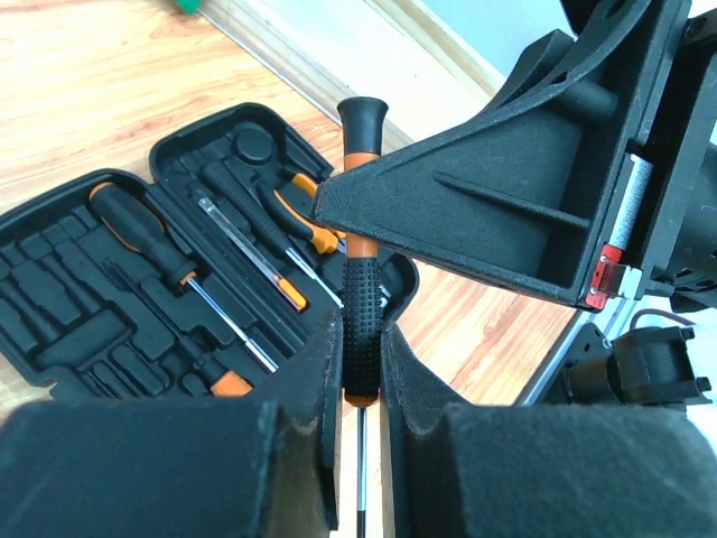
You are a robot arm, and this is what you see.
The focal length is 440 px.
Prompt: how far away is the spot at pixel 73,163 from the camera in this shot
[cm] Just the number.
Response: 35.8

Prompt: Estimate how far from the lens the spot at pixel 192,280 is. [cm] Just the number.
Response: 34.4

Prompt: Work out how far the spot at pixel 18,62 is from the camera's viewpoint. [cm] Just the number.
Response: 36.7

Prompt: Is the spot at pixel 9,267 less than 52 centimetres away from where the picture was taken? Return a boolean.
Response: True

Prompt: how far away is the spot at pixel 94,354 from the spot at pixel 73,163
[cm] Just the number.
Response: 16.7

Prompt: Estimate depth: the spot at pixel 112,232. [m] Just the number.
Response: 0.337

